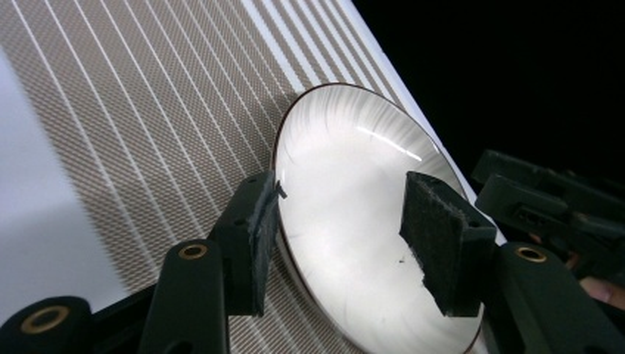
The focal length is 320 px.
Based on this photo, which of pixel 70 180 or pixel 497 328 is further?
pixel 70 180

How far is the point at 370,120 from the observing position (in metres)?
0.248

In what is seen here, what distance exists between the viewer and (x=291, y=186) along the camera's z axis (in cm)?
18.7

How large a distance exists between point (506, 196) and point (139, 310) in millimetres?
188

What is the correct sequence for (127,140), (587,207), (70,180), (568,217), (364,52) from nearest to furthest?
1. (70,180)
2. (127,140)
3. (568,217)
4. (587,207)
5. (364,52)

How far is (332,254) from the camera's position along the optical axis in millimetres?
188

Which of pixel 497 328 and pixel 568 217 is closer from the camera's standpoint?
pixel 497 328

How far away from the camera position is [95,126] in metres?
0.145

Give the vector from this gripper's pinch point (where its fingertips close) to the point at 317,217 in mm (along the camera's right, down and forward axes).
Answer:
(-7, 17, 80)

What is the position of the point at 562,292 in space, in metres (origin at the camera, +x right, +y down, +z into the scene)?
(0.044, 0.020, 0.056)

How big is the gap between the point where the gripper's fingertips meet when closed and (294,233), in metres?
0.069

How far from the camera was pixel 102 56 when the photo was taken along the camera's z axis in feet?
0.528

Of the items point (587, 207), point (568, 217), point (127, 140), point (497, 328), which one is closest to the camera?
point (497, 328)

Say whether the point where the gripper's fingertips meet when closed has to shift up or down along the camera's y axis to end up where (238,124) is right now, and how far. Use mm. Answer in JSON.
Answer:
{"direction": "up", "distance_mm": 39}

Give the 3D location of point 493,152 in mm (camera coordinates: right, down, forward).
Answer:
(128, -17, 225)

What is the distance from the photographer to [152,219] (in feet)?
0.471

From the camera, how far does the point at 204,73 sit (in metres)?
0.195

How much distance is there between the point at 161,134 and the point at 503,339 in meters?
0.161

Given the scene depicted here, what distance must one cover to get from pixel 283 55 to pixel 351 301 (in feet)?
0.603

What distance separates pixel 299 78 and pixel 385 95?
0.107 meters

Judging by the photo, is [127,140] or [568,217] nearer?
[127,140]

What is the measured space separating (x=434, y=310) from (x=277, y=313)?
0.107 m

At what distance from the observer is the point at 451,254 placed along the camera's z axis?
7.5 cm

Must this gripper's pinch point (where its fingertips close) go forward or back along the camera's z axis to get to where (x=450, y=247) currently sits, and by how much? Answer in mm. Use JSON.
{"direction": "back", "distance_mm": 38}

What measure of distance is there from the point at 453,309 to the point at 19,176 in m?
0.156

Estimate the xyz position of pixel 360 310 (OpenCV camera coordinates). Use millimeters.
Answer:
(27, 74, 178)

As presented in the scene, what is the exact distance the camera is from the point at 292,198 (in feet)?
0.608
